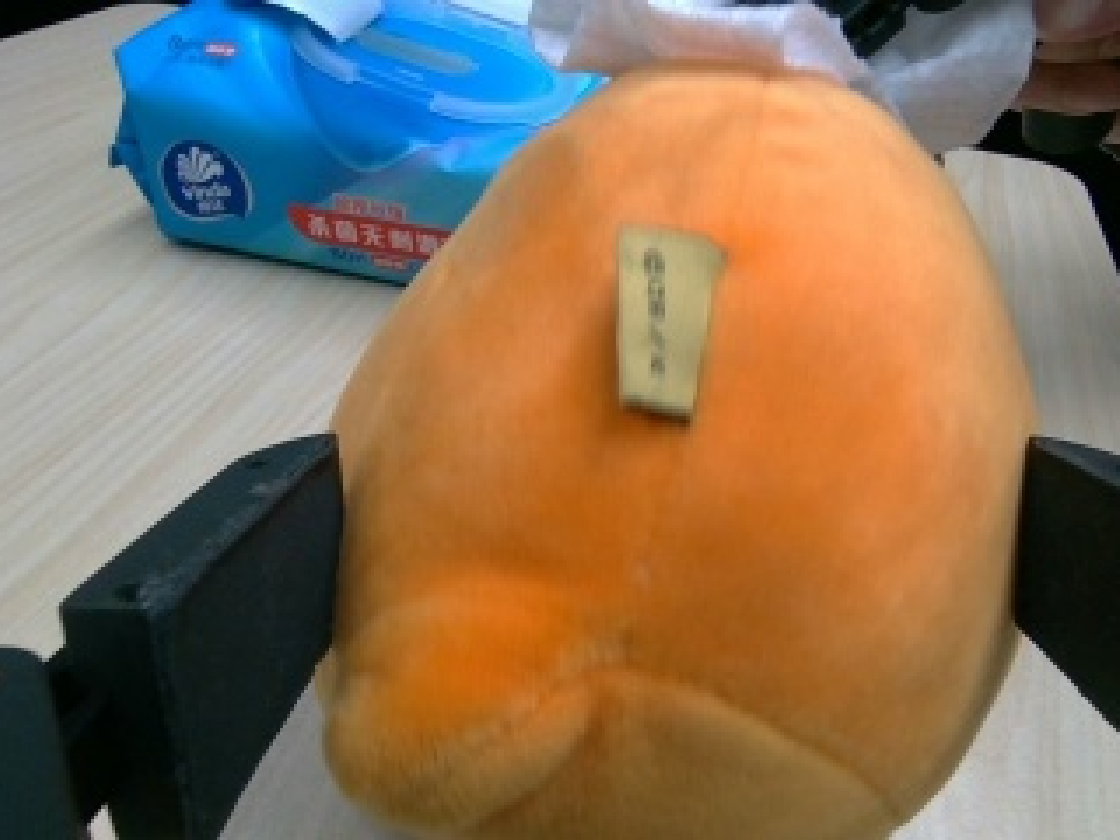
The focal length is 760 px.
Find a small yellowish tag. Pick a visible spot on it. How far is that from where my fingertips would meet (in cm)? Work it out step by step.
Where the fingertips would meet: at (673, 471), depth ≈ 11.4 cm
Small yellowish tag: at (666, 316), depth ≈ 7.5 cm
Forward = object depth - fingertip depth = 7.5 - 11.4 = -3.9 cm
Right of the fingertips ≈ -0.4 cm
Down from the fingertips ≈ -1.8 cm
Total distance = √(forward² + right² + down²) = √((-3.9)² + (-0.4)² + (-1.8)²) = 4.3 cm
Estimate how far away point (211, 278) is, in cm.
27.0
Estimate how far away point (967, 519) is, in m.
0.08
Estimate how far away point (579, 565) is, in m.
0.07
